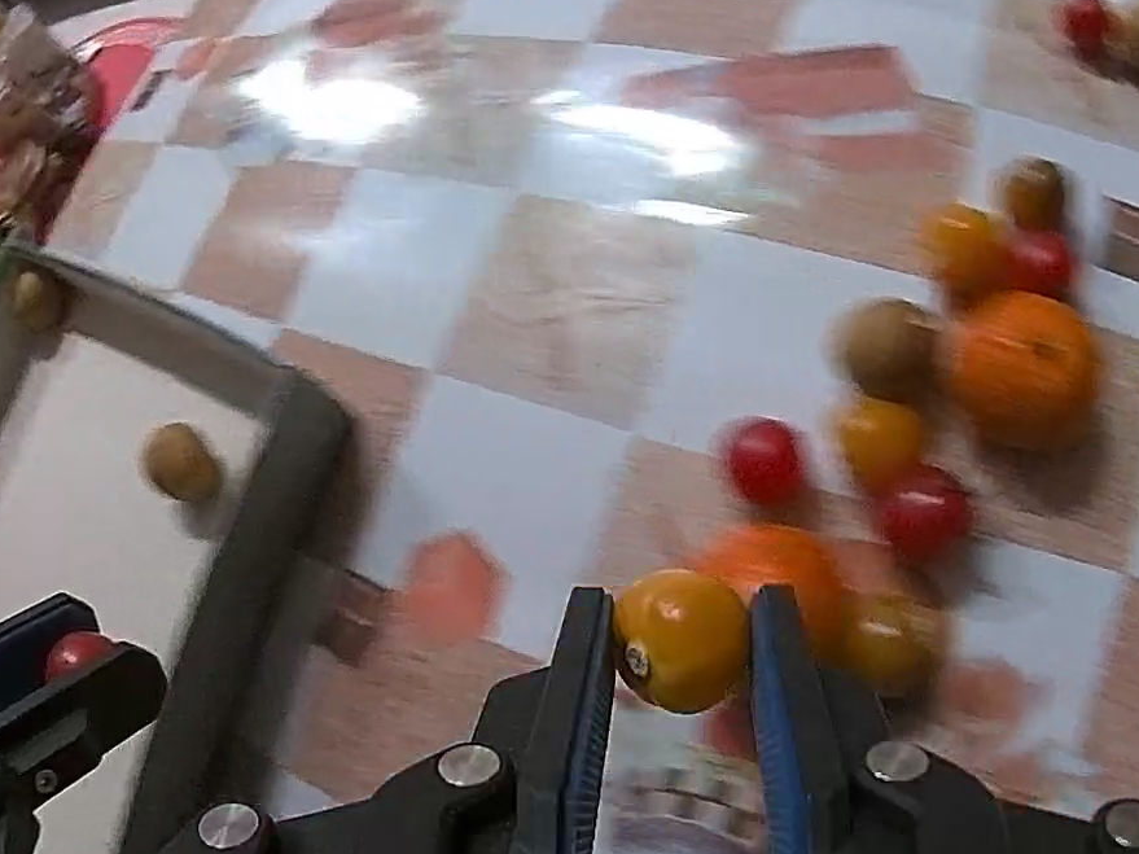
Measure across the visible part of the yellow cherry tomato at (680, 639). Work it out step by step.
Actual size ~ 2.1 cm
Endpoints: (680, 568), (680, 713)
Size in pixels = 713 - 568 = 145 px
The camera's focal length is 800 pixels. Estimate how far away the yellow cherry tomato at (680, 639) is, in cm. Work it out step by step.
Distance = focal length * actual size / size in pixels = 800 * 2.1 / 145 = 11.6 cm
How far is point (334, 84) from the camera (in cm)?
27.8
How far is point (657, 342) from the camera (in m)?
0.215
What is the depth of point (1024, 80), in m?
0.220
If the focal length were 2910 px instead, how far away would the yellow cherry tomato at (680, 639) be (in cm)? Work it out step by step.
Distance = focal length * actual size / size in pixels = 2910 * 2.1 / 145 = 42.1 cm
